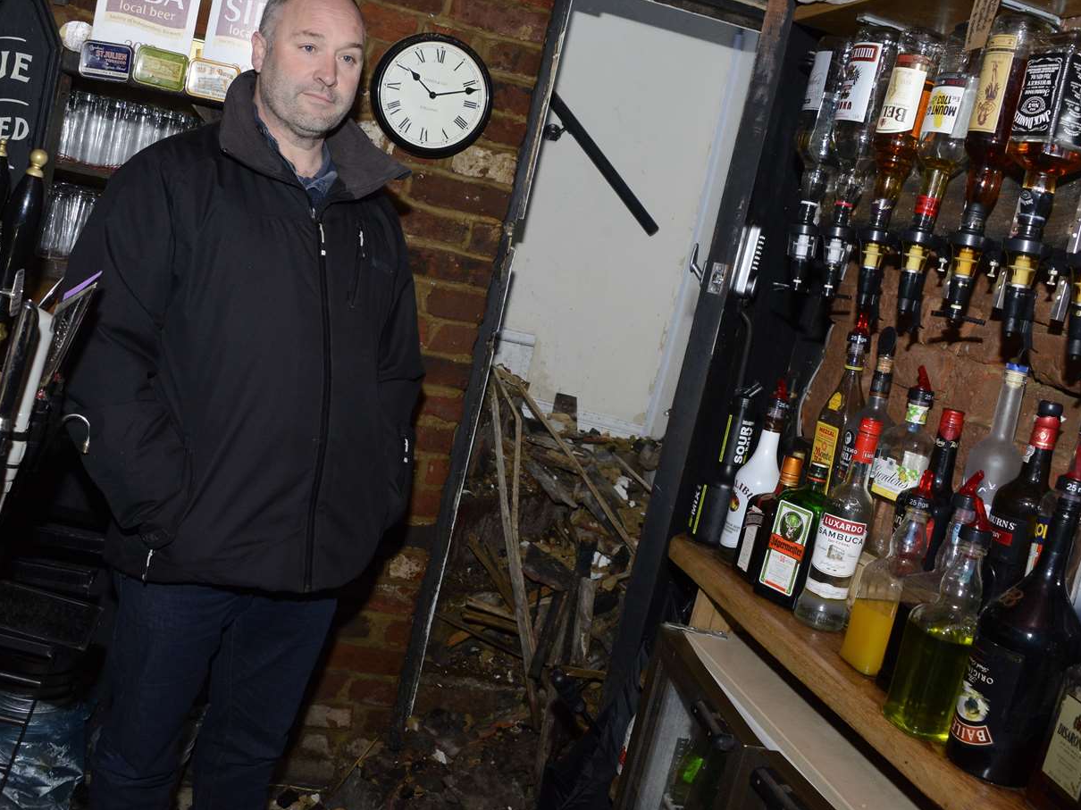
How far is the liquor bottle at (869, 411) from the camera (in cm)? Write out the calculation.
Edge pixels: (893, 327), (836, 484)
True size ≈ 30.9 cm
Size in pixels = √((893 − 836)² + (484 − 327)²) = 167 px
Focal length ≈ 1040 px
Distance = focal length × true size ÷ size in pixels = 1040 × 30.9 ÷ 167 = 192.4 cm
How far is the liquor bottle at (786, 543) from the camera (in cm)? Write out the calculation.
Edge pixels: (811, 463), (774, 602)
True size ≈ 25.8 cm
Size in pixels = √((811 − 774)² + (602 − 463)²) = 144 px
Distance = focal length × true size ÷ size in pixels = 1040 × 25.8 ÷ 144 = 186.3 cm
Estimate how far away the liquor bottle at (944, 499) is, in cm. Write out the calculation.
Edge pixels: (950, 409), (929, 569)
True size ≈ 27.5 cm
Size in pixels = √((950 − 929)² + (569 − 409)²) = 161 px
Distance = focal length × true size ÷ size in pixels = 1040 × 27.5 ÷ 161 = 177.6 cm
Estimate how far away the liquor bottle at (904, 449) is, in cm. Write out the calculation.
Edge pixels: (926, 370), (869, 553)
True size ≈ 35.0 cm
Size in pixels = √((926 − 869)² + (553 − 370)²) = 192 px
Distance = focal length × true size ÷ size in pixels = 1040 × 35.0 ÷ 192 = 189.6 cm
